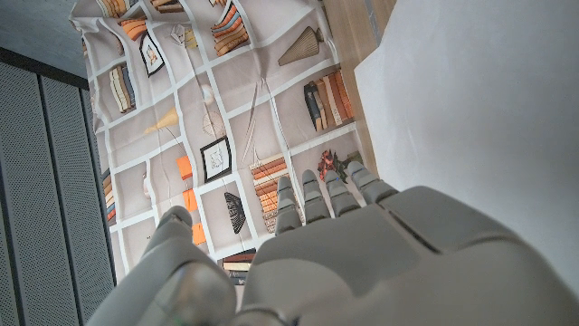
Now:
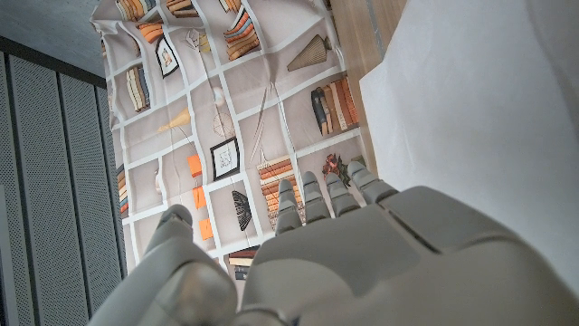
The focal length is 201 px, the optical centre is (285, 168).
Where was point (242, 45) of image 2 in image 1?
[231, 40]
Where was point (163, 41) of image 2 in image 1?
[147, 37]
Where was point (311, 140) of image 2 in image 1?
[305, 137]
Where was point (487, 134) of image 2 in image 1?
[515, 116]
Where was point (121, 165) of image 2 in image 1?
[107, 169]
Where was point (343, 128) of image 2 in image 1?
[338, 123]
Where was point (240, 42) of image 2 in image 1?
[228, 36]
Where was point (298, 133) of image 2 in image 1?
[291, 130]
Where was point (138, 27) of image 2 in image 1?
[120, 24]
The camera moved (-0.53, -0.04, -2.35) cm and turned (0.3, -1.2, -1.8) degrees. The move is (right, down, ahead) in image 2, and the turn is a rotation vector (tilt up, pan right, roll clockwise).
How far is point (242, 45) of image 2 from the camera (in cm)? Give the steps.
In image 1: (231, 40)
Lens distortion: small, but non-square pixels can throw off triangulation
Depth ≈ 63.4 cm
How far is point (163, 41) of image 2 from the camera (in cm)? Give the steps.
In image 1: (147, 37)
Lens distortion: small, but non-square pixels can throw off triangulation
Depth ≈ 70.3 cm
